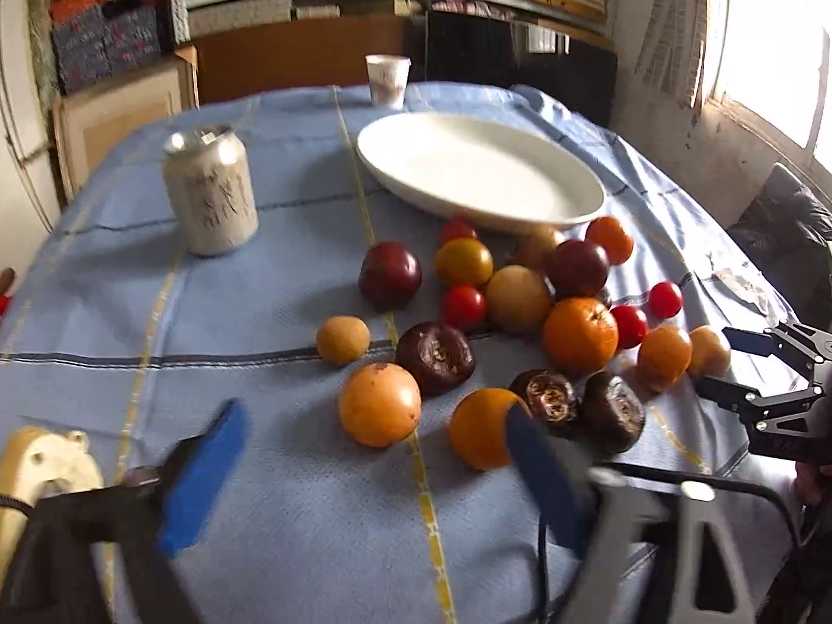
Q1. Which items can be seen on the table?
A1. Assorted fruits, a white dish, a can and a cup

Q2. Let's figure out how wide the pale orange fruit at (380, 405) is.
A2. In reality, the pale orange fruit at (380, 405) is 3.8 cm wide.

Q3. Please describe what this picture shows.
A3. A robotic gripper is positioned over a table with a blue cloth, on which there are assorted round fruits, a large white dish, a can and a paper cup, while another gripper is visible at the right.

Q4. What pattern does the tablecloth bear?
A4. Dark and yellow lines crossing on blue

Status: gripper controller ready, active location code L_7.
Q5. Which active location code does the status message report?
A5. L_7

